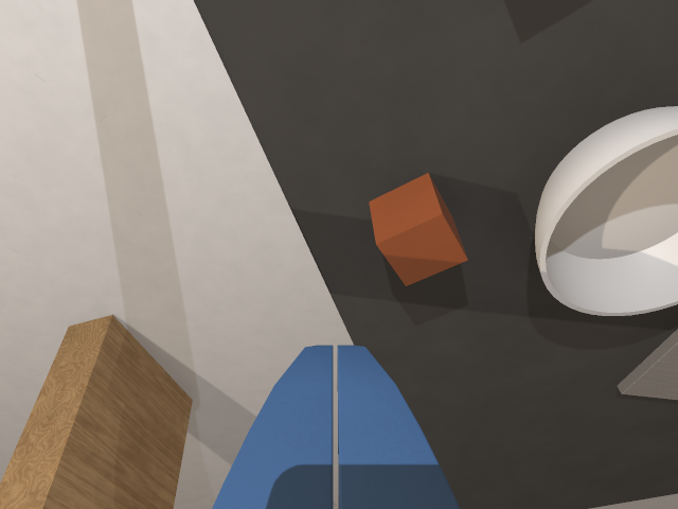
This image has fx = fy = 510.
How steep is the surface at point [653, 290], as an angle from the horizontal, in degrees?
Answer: 77°
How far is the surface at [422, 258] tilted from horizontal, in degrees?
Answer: 0°
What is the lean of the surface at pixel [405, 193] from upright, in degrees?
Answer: 0°
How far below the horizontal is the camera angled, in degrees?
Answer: 48°
